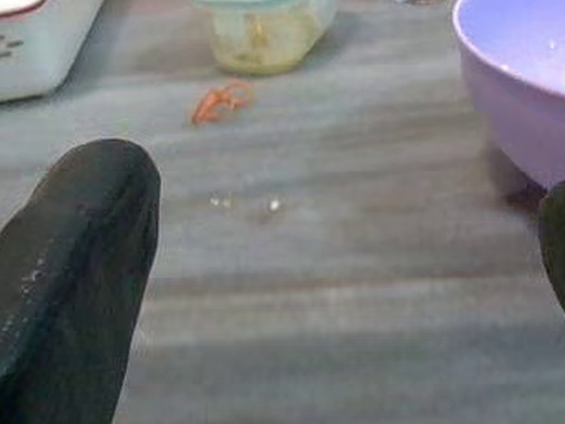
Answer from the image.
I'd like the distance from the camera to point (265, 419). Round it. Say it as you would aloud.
eighteen centimetres

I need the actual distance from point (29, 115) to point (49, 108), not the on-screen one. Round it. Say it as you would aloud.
one centimetre

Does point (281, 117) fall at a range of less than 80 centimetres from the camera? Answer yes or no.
yes

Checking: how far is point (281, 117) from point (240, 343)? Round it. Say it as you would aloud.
fourteen centimetres

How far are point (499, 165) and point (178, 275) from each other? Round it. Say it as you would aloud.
thirteen centimetres

